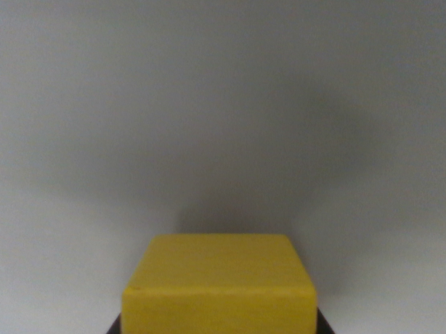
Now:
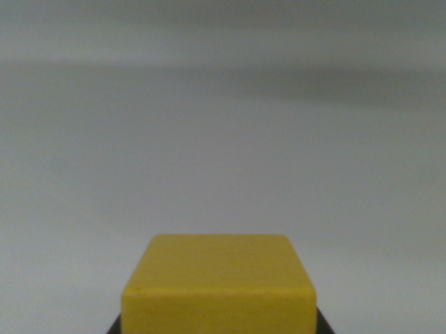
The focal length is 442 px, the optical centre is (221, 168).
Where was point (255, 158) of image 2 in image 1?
[293, 155]
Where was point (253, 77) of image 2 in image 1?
out of view
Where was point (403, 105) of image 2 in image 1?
out of view
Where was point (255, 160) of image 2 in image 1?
[292, 158]
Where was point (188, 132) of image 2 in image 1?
[157, 101]
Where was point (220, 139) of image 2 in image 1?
[222, 115]
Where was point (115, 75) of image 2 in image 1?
out of view
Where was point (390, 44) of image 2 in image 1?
out of view
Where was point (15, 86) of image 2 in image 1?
out of view
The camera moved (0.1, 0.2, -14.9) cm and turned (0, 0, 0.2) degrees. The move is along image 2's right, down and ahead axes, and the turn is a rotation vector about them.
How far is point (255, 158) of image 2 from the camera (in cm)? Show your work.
In image 1: (293, 155)
Lens distortion: small
With the camera's turn undone = (293, 155) rotated by (0, 0, -0.2) degrees = (293, 155)
Disparity in x = 293 - 255 = 38 px
Pixels from centre = 293 - 221 = 72 px
Depth = (focal length * move right - pixels from centre * move ahead) / disparity = (442 * 0.1 - 72 * (-14.9)) / 38 = (44.2 - (-1072.8)) / 38 = 1117 / 38 = 29.4 cm
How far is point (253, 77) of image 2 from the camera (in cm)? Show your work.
In image 1: out of view, so can't triangulate
Estimated depth ~ 28.5 cm
